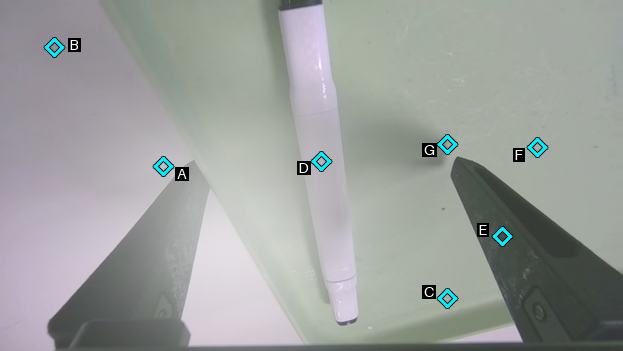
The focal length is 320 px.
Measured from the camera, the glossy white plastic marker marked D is 11 centimetres away.
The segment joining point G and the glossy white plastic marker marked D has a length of 6 centimetres.
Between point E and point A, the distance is 12 centimetres.
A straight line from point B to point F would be 19 centimetres long.
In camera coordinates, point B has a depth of 10 centimetres.
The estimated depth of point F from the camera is 14 centimetres.
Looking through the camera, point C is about 17 centimetres away.
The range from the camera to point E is 9 centimetres.
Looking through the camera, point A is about 13 centimetres away.
